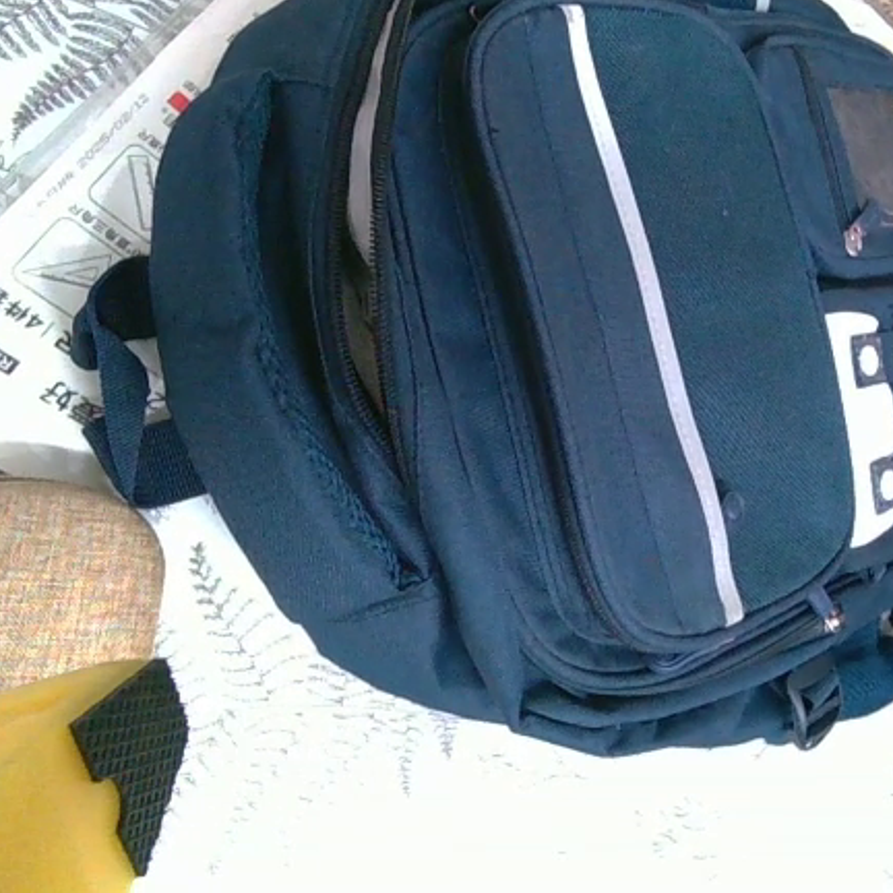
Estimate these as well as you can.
In which lateral direction, left or right, does the white packet at column 79, row 253 sit relative to the gripper? Answer: left
Say how far the tool tip is from the backpack at column 614, row 315. (in millimeters) Leave out the unit. Answer: 189
up or down, gripper frame, gripper line to the white packet at column 79, row 253, how far
(in millimeters) Answer: 7 up
The tan pencil case at column 15, row 594 — left of the gripper or not? Answer: Yes.
